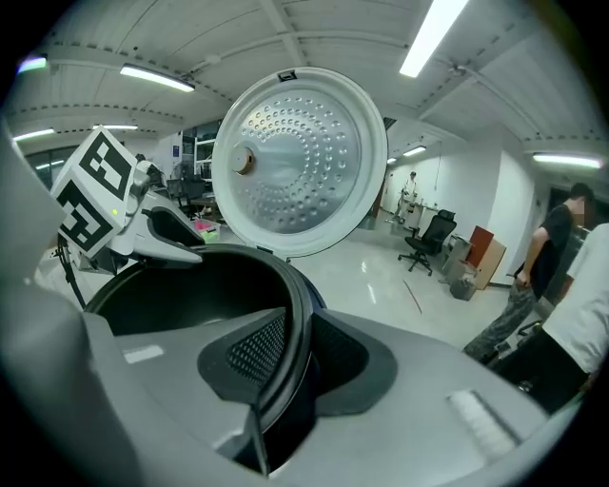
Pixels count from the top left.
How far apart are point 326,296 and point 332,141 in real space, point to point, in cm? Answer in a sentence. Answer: The distance separating point 326,296 and point 332,141 is roughly 149.7cm.
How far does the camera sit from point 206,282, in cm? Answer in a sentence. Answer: Measured from the camera, point 206,282 is 16.4cm away.
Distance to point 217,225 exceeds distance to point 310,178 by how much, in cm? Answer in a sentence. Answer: The additional distance from the camera to point 217,225, beyond point 310,178, is 203.4cm.
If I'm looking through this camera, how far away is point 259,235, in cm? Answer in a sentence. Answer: Relative to the camera, point 259,235 sits at a depth of 21.7cm.
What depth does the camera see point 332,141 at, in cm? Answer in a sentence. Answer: The depth of point 332,141 is 14.7cm.
